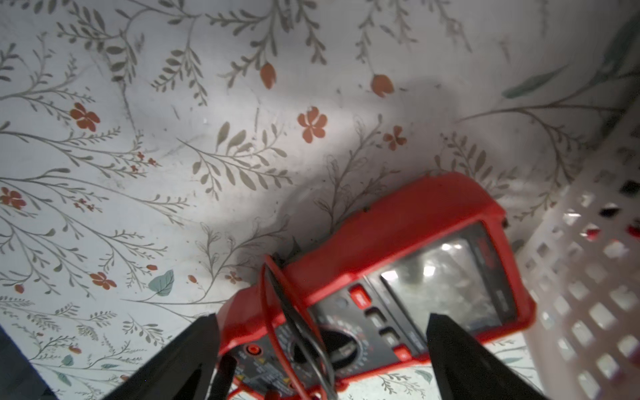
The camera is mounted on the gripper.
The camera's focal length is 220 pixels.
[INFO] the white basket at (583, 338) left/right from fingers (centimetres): right 10.7
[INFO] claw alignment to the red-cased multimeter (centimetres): right 4.1 / up 2.5
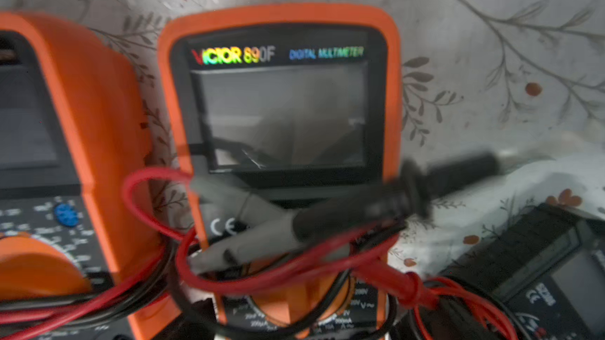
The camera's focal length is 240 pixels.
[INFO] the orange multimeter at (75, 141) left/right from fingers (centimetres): left 9.5
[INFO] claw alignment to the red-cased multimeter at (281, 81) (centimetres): left 1.6 / up 8.0
